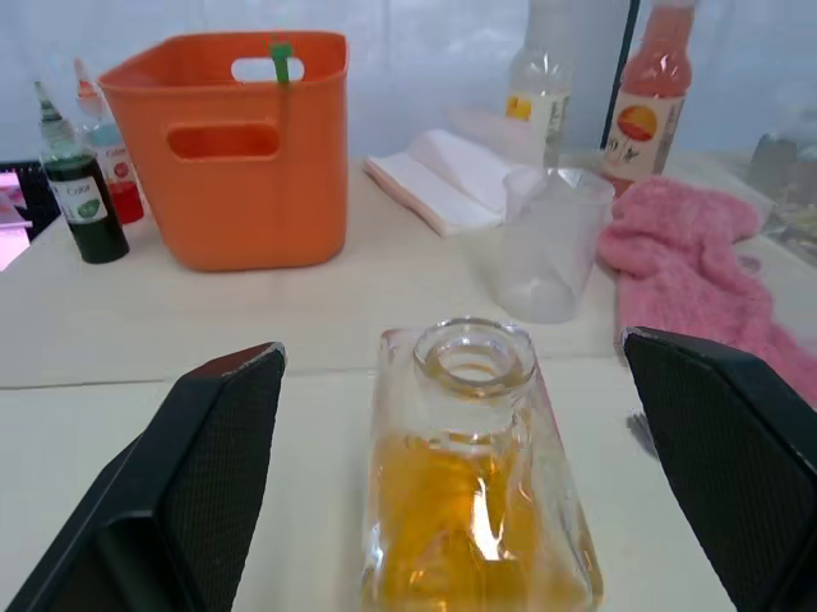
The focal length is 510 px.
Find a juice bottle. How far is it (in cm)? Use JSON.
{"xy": [656, 79], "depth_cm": 45.5}
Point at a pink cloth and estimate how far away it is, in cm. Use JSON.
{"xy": [684, 283], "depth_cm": 34.2}
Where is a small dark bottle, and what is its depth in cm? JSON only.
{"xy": [69, 162], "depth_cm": 38.6}
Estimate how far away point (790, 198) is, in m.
0.468
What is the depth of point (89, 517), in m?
0.056
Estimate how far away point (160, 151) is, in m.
0.348
